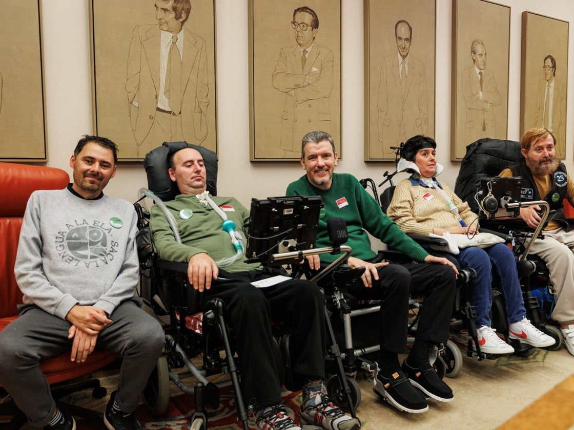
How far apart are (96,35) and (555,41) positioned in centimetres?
427

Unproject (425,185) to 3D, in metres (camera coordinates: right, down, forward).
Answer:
(0.88, -0.19, 2.93)

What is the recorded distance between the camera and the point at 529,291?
2.82 metres

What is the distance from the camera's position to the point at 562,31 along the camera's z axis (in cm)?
458

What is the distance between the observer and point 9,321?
78.5 inches

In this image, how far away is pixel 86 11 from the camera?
8.39ft

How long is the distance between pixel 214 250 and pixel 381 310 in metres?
0.85

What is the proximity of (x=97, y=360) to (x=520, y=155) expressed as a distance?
123 inches

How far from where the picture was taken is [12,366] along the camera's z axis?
4.98 feet

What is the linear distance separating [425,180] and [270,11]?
1.52 meters

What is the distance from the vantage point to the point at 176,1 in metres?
2.76

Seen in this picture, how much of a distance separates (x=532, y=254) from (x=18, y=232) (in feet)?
9.86

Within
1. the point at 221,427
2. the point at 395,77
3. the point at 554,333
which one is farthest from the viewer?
the point at 395,77

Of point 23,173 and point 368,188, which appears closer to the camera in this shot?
point 23,173

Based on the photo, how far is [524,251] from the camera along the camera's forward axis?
2.97m

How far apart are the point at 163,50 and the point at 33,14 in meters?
0.68

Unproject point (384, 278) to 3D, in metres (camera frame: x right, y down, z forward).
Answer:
(0.47, 0.31, 2.22)

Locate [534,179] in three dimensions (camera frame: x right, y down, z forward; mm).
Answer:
(1796, -258, 3356)

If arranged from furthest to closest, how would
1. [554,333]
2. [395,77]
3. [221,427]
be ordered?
1. [395,77]
2. [554,333]
3. [221,427]

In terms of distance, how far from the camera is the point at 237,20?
302cm

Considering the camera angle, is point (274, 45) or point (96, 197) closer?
point (96, 197)

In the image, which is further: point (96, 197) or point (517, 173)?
point (517, 173)

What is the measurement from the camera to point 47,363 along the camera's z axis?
5.37 ft
